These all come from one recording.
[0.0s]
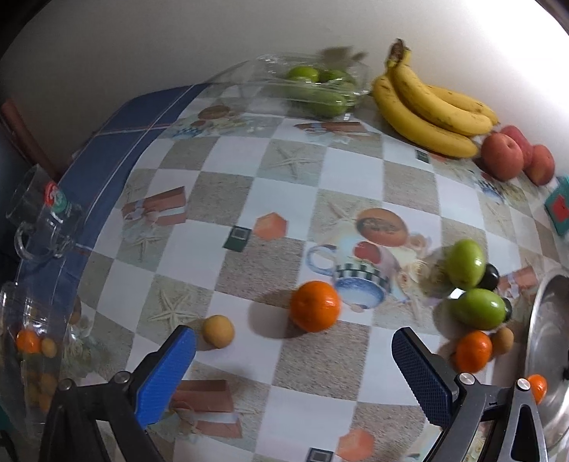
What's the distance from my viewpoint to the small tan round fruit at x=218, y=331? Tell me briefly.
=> I'd estimate 15.4 centimetres.
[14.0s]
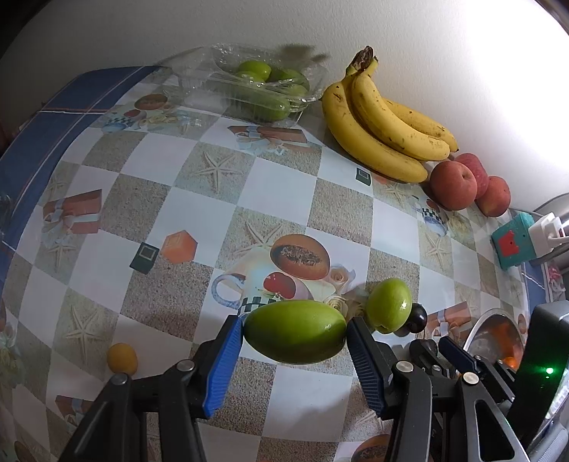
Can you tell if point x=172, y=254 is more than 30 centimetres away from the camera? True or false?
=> false
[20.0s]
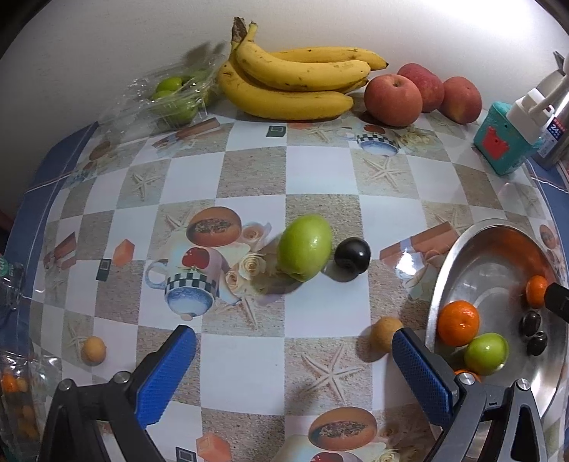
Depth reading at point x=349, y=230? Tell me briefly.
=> 19.7 centimetres.
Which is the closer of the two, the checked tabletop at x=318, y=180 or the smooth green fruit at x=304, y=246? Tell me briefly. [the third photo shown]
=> Going with the smooth green fruit.
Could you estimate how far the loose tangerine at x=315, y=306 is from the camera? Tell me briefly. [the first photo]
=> 15.0 centimetres from the camera.
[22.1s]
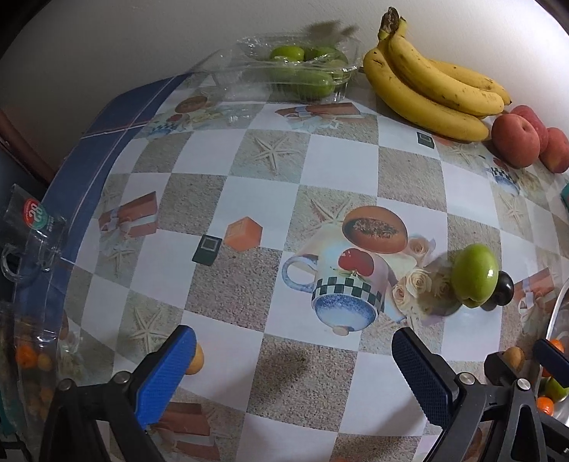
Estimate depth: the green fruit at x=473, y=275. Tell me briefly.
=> About 12.0 centimetres from the camera.
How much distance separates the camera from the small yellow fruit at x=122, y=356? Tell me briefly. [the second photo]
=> About 11.9 centimetres from the camera.
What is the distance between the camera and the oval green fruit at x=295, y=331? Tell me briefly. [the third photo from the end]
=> It's 10.7 centimetres away.
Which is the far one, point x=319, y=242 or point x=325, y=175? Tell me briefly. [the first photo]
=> Point x=325, y=175 is farther.
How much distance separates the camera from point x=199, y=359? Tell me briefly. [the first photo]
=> It's about 16.1 centimetres away.
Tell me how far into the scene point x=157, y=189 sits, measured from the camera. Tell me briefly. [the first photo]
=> 25.3 centimetres from the camera.
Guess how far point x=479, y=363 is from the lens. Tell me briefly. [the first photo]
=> Approximately 11.6 centimetres.
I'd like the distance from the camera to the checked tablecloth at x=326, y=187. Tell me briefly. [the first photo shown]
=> Estimated at 23.6 centimetres.
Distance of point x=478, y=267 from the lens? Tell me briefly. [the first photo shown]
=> Approximately 15.1 centimetres.
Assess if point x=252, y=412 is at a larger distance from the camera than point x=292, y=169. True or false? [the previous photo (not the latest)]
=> false
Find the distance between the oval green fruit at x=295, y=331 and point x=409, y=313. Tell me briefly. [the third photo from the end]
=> Best guess: 12.2 centimetres.
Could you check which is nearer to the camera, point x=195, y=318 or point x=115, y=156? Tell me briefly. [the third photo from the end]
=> Point x=195, y=318 is nearer the lens.
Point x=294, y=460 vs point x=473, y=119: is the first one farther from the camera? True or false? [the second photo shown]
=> false
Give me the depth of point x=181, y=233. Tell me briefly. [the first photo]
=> Somewhere near 22.1 centimetres.
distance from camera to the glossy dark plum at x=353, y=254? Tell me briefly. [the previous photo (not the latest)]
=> Depth: 16.7 centimetres.
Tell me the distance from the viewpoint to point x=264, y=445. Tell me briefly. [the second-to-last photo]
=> Around 12.3 centimetres.
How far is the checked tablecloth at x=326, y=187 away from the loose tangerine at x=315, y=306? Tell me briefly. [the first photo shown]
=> Close to 13.0 centimetres.
